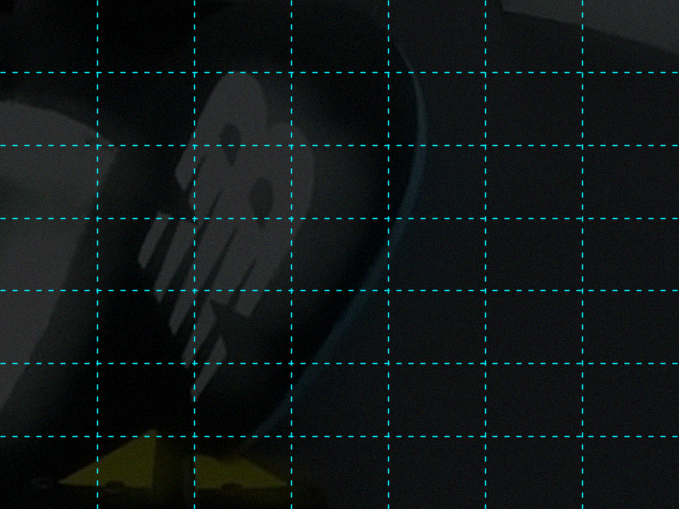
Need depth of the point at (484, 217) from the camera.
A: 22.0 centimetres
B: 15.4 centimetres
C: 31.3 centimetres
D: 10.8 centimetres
A: 22.0 centimetres
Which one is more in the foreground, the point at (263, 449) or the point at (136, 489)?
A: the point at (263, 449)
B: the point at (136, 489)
B: the point at (136, 489)
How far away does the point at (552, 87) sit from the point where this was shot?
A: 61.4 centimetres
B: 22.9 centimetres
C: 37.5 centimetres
B: 22.9 centimetres
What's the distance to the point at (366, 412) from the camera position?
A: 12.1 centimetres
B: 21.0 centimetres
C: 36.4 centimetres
B: 21.0 centimetres
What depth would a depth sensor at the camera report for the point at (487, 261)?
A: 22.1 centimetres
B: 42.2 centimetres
A: 22.1 centimetres
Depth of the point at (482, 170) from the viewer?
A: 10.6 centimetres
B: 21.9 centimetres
B: 21.9 centimetres
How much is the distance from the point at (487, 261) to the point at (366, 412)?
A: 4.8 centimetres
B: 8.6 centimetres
B: 8.6 centimetres
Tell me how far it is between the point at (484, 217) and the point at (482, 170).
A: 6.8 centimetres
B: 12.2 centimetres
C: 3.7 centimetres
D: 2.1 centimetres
D: 2.1 centimetres
